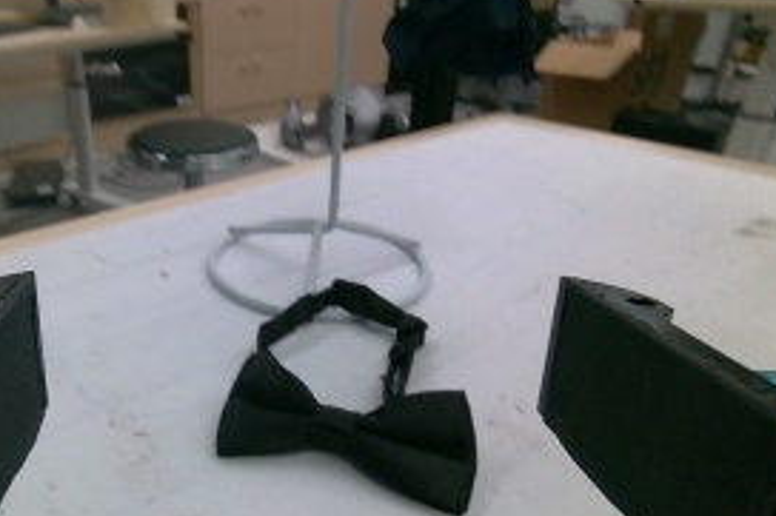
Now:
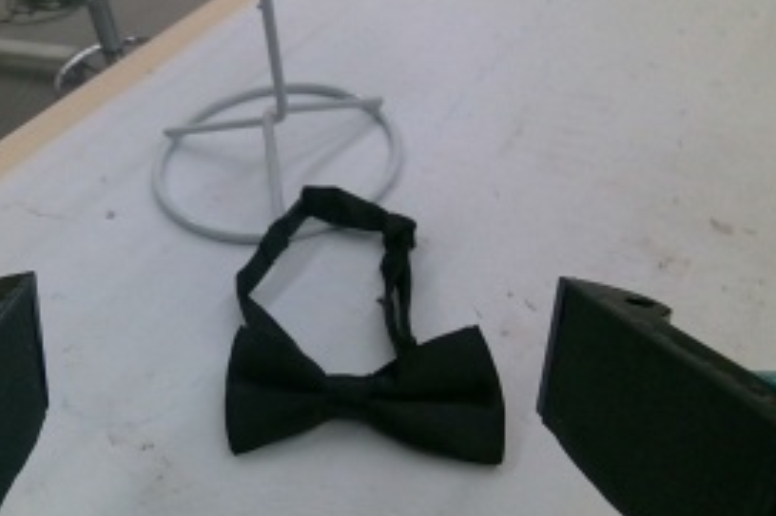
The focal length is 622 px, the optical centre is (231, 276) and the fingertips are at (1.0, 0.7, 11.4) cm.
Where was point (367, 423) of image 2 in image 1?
[347, 458]
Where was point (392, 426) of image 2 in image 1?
[370, 461]
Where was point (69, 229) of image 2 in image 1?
[126, 276]
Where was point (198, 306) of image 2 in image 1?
[219, 347]
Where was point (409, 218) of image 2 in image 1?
[423, 320]
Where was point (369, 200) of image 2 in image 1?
[390, 302]
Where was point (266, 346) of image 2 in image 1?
[271, 371]
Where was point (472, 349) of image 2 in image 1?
[455, 409]
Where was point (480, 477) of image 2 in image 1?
out of view
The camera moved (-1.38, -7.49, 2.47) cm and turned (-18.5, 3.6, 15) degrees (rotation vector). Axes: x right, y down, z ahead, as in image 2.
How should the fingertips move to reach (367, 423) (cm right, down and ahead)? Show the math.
Same point in image 1: (347, 458)
Lens distortion: small
Without the rotation = (347, 458) rotated by (18.5, -3.6, -15) degrees = (320, 224)
Shift in y = 224 - 423 = -199 px
Pixels from centre = 224 - 276 = -52 px
Depth = (focal length * move down - pixels from centre * move ahead) / shift = (622 * (-7.49) - (-52) * 2.47) / (-199) = (-4658.78 - (-128.44)) / (-199) = -4530.34 / (-199) = 22.8 cm
Right of the camera = (x - centre x) * depth / focal length = (367 - 231) * 22.8 / 622 = 5.0 cm
Down from the camera = (y - centre y) * depth / focal length = (423 - 276) * 22.8 / 622 = 5.4 cm
Offset = (right, down, depth) - fingertips = (5.0, 5.4, 22.8) - (1.0, 0.7, 11.4) = (4.0, 4.7, 11.4) cm
If I closed now, would that point be between the fingertips? no
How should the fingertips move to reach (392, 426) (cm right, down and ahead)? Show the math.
Same point in image 1: (370, 461)
Lens distortion: small
Without the rotation = (370, 461) rotated by (18.5, -3.6, -15) degrees = (341, 221)
Shift in y = 221 - 426 = -205 px
Pixels from centre = 221 - 276 = -55 px
Depth = (focal length * move down - pixels from centre * move ahead) / shift = (622 * (-7.49) - (-55) * 2.47) / (-205) = (-4658.78 - (-135.85)) / (-205) = -4522.93 / (-205) = 22.1 cm
Right of the camera = (x - centre x) * depth / focal length = (392 - 231) * 22.1 / 622 = 5.7 cm
Down from the camera = (y - centre y) * depth / focal length = (426 - 276) * 22.1 / 622 = 5.3 cm
Offset = (right, down, depth) - fingertips = (5.7, 5.3, 22.1) - (1.0, 0.7, 11.4) = (4.7, 4.6, 10.7) cm
If I closed now, would that point be between the fingertips? no
